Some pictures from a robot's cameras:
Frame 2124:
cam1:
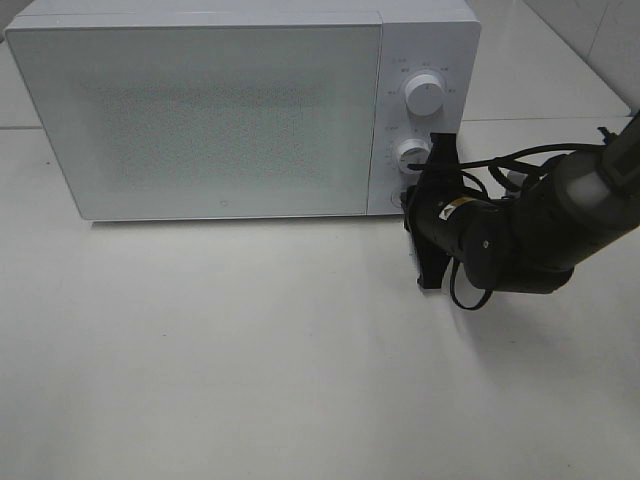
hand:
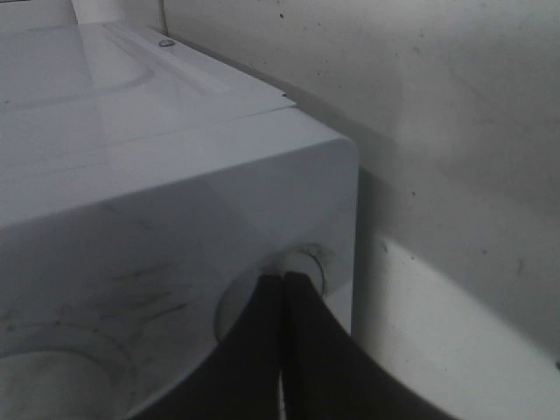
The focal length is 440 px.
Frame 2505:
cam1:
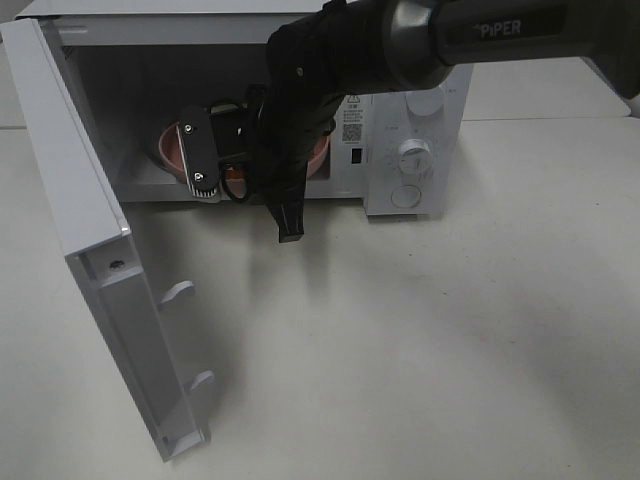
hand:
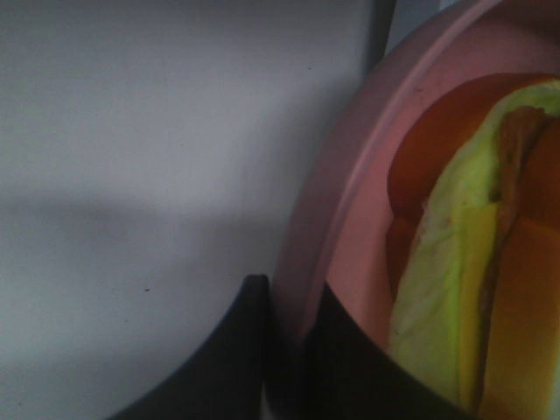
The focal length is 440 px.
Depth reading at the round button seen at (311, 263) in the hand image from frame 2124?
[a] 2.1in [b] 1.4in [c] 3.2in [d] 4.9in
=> d
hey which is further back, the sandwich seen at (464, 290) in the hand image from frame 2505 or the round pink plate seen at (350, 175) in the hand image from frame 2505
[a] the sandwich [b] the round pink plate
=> a
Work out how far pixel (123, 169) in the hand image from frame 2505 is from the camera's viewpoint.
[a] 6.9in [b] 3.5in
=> a
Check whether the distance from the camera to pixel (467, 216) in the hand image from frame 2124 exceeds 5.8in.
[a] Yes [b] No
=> b
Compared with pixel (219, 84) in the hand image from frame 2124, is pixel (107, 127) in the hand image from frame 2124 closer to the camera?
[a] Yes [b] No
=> a
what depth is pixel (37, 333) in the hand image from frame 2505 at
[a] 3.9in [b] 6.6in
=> b
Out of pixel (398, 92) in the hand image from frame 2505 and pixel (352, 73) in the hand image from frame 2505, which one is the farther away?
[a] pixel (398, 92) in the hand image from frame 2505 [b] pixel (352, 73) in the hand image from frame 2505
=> b
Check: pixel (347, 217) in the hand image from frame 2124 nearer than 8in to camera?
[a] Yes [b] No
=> a
